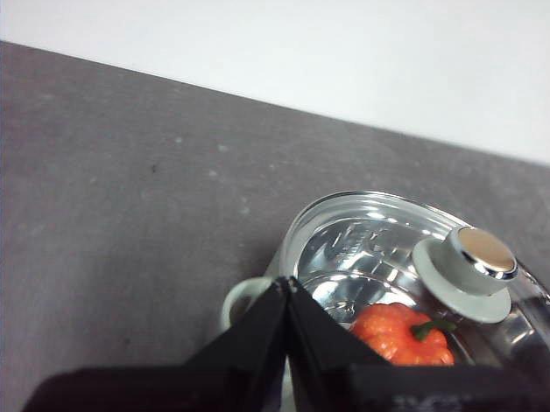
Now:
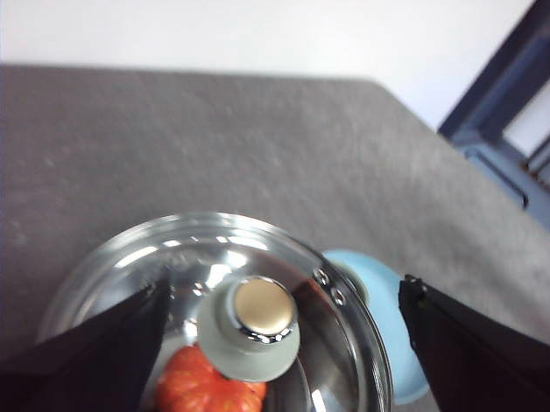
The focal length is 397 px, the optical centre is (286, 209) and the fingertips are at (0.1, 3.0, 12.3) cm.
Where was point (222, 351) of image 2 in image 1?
[438, 281]
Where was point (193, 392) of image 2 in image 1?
[387, 335]
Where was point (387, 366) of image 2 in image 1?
out of view
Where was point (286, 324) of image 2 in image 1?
[508, 268]
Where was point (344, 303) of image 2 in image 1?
out of view
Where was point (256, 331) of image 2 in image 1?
[479, 262]
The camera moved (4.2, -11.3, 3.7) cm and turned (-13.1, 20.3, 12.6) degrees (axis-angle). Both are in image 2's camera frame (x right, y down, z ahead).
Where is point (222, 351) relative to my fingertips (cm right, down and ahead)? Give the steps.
In image 1: (438, 281)
Lens distortion: small
With the camera's turn undone = (438, 281) rotated by (13.1, -20.3, -12.6) degrees = (292, 170)
Disparity in y = 170 - 351 = -181 px
Pixels from centre = 170 - 209 = -39 px
Depth = (focal length * move down - pixels from centre * move ahead) / disparity = (397 * (-11.3) - (-39) * 3.7) / (-181) = (-4486.1 - (-144.3)) / (-181) = -4341.8 / (-181) = 24.0 cm
Right of the camera = (x - centre x) * depth / focal length = (222 - 286) * 24.0 / 397 = -3.9 cm
Down from the camera = (y - centre y) * depth / focal length = (351 - 209) * 24.0 / 397 = 8.6 cm
Offset = (right, down, depth) - fingertips = (-3.9, 8.6, 24.0) - (0.1, 3.0, 12.3) = (-4.0, 5.6, 11.7) cm
Would closing now pinch that exact spot? no
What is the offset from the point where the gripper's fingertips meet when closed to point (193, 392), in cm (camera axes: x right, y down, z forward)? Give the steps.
In image 1: (387, 335)
Lens distortion: small
With the camera's turn undone = (387, 335) rotated by (13.1, -20.3, -12.6) degrees = (257, 230)
Disparity in y = 230 - 392 = -162 px
Pixels from centre = 230 - 209 = 21 px
Depth = (focal length * move down - pixels from centre * move ahead) / disparity = (397 * (-11.3) - 21 * 3.7) / (-162) = (-4486.1 - 77.7) / (-162) = -4563.8 / (-162) = 28.2 cm
Right of the camera = (x - centre x) * depth / focal length = (193 - 286) * 28.2 / 397 = -6.6 cm
Down from the camera = (y - centre y) * depth / focal length = (392 - 209) * 28.2 / 397 = 13.0 cm
Offset = (right, down, depth) - fingertips = (-6.6, 13.0, 28.2) - (0.1, 3.0, 12.3) = (-6.7, 10.0, 15.9) cm
Would closing now pinch that exact spot? no
